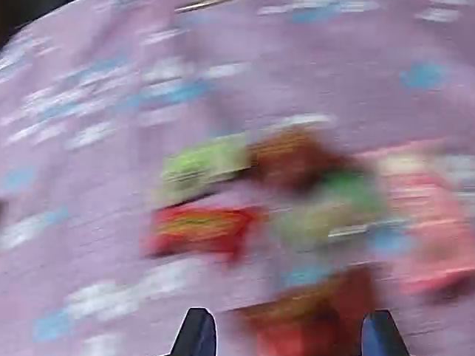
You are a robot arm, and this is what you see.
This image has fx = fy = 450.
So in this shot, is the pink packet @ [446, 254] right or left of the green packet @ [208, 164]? right
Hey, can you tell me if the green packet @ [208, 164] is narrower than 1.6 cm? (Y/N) N
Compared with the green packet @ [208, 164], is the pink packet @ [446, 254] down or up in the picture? down
